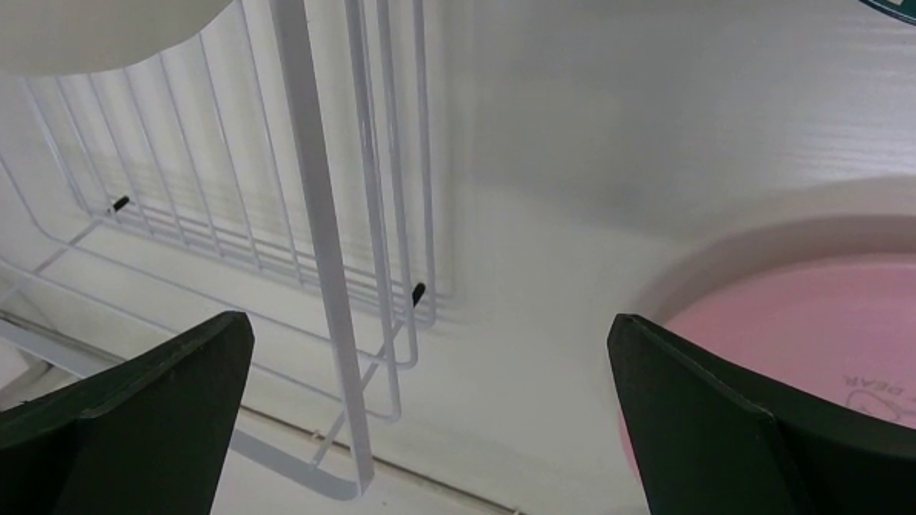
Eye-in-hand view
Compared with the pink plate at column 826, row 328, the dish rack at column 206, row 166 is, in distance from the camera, farther.
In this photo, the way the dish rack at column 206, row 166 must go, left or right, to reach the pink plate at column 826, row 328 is right.
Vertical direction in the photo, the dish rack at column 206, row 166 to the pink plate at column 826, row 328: down.
